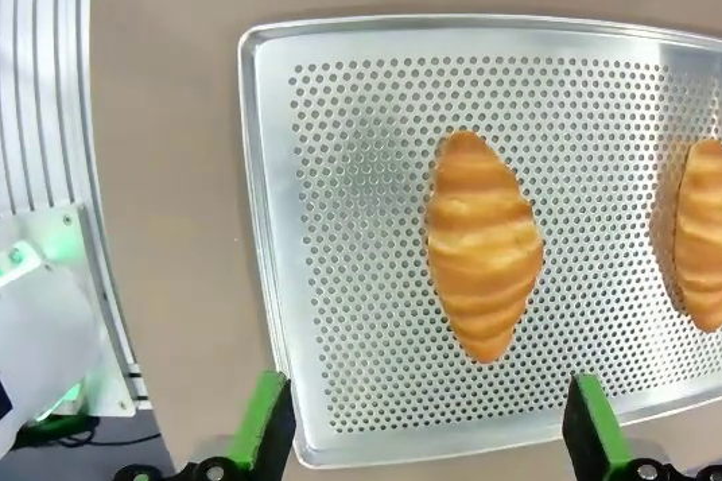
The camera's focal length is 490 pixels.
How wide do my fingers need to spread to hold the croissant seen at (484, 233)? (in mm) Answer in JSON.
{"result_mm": 66}
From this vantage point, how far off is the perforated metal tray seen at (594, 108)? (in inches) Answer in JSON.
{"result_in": 11.8}
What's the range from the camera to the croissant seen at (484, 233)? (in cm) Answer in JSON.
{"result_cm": 26.7}
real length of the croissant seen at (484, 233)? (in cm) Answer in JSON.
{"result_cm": 12.3}
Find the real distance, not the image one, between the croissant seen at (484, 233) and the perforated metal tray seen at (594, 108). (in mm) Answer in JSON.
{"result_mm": 119}
